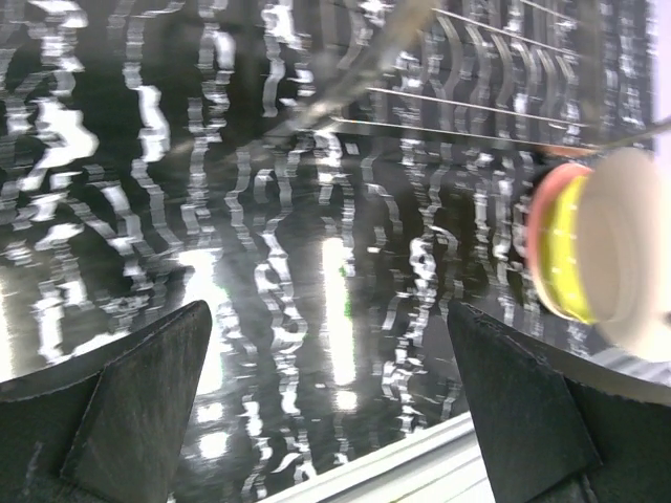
Of the pair pixel 644,19 and pixel 39,418, the one farther out is pixel 644,19.
From the lens, pixel 619,127 is about 634 mm away.
distance from pixel 39,418 to pixel 644,19 is roughly 920 mm
Of pixel 448,125 and pixel 332,460, nearest the camera position is pixel 332,460.
